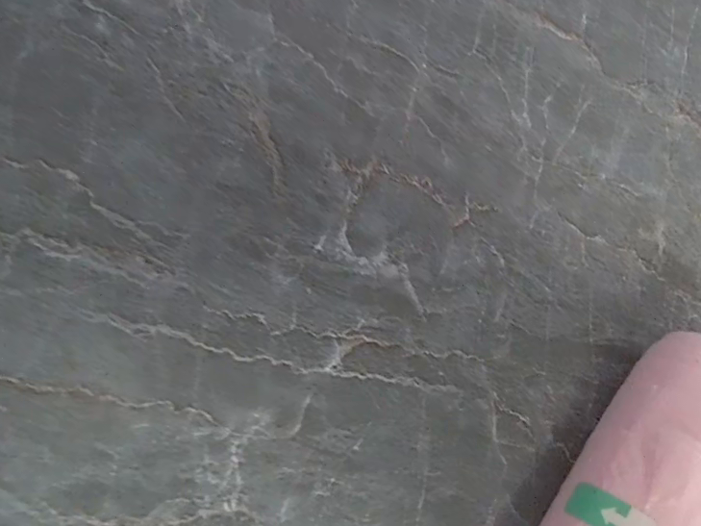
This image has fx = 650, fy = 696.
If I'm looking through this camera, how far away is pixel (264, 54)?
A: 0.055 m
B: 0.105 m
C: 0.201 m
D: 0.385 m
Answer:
C
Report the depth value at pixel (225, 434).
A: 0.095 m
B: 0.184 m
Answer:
B
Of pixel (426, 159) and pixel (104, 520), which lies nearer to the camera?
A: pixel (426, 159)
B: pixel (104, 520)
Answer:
B
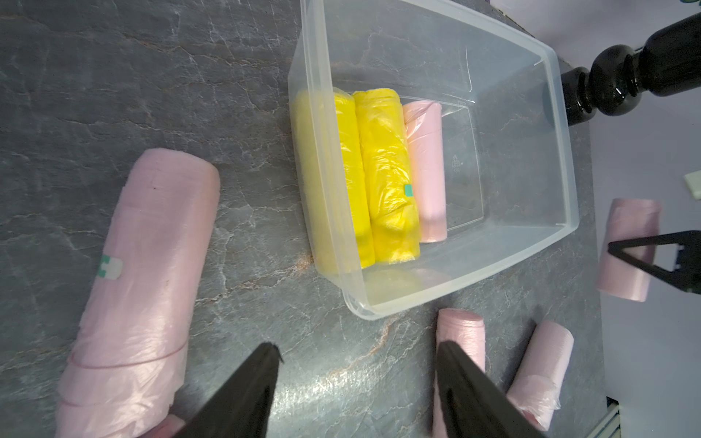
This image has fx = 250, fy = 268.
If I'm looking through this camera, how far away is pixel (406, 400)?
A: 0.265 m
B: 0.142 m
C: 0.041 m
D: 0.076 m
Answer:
A
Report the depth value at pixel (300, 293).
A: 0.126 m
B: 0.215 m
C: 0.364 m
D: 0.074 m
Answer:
B
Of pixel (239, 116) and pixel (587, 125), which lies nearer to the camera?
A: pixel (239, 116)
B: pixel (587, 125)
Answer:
A
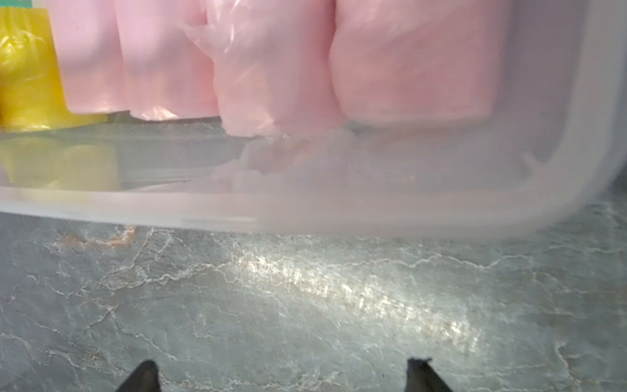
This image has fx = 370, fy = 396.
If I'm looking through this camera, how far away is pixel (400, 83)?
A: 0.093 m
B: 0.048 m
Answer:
A
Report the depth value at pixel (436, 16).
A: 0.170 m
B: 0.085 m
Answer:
B
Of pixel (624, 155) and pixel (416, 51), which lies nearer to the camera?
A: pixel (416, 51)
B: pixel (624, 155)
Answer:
A
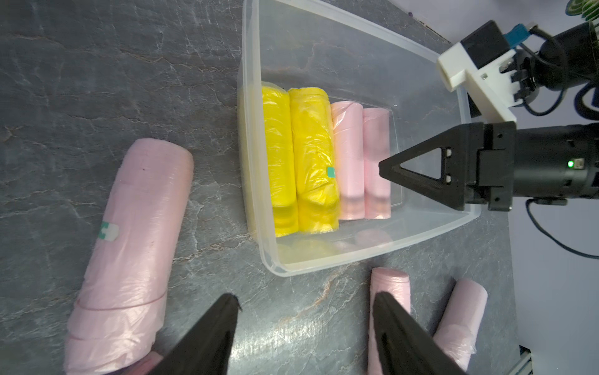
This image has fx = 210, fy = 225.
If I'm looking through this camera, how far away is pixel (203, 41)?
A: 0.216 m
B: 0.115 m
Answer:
A
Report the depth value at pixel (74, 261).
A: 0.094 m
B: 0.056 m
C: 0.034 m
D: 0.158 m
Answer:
D
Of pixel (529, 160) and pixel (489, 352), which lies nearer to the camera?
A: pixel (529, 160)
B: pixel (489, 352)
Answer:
A
